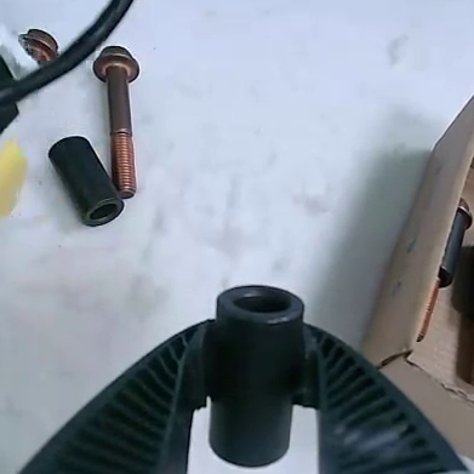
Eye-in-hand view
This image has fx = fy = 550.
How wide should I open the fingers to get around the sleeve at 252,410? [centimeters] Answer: 2.2 centimeters
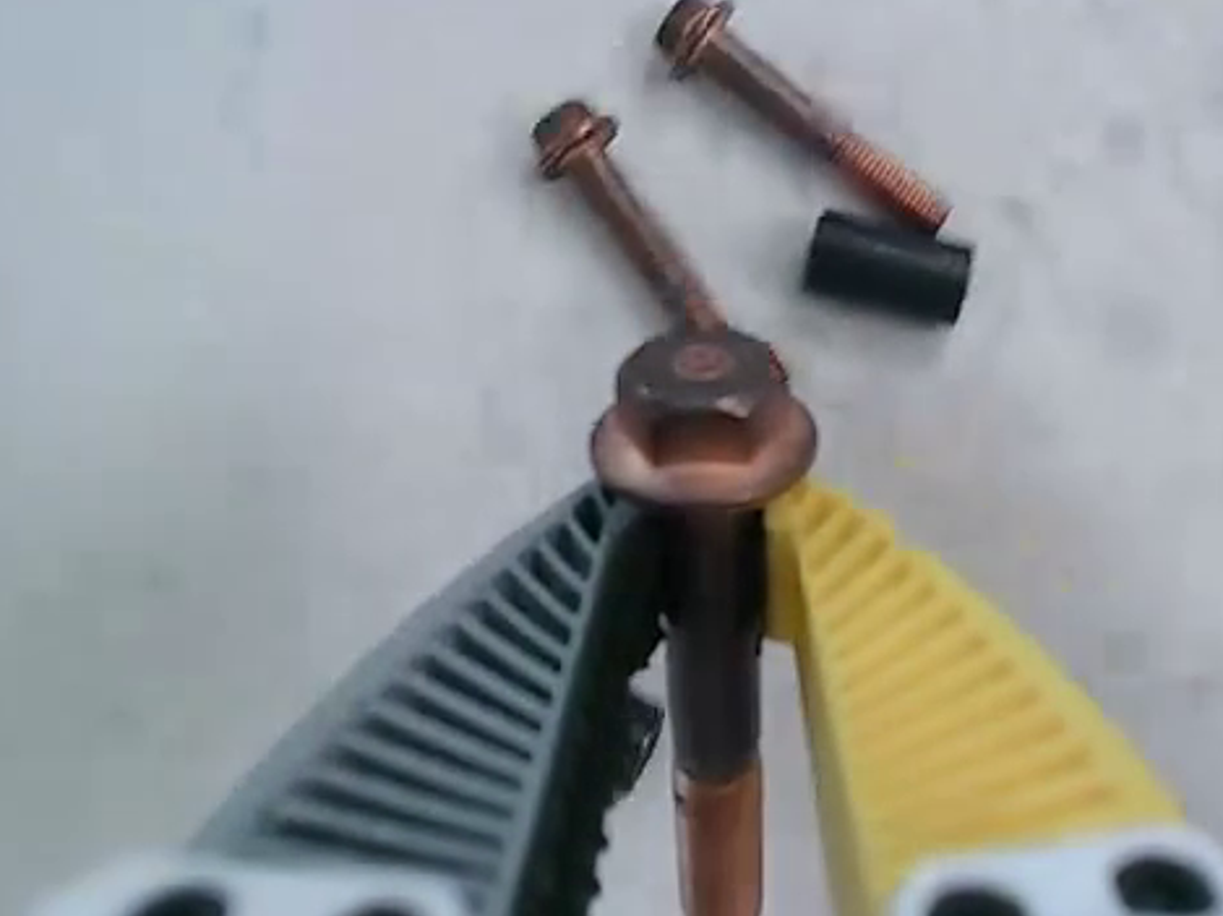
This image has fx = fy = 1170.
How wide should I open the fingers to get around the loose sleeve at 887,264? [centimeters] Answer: 1.8 centimeters
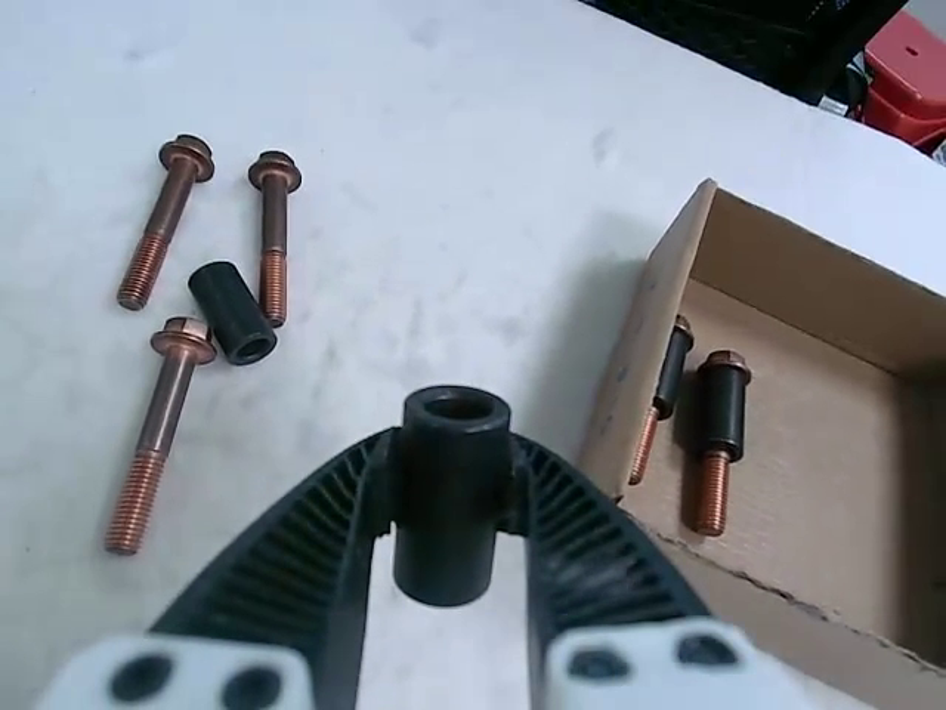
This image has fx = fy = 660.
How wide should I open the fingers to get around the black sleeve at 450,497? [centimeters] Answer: 2.2 centimeters
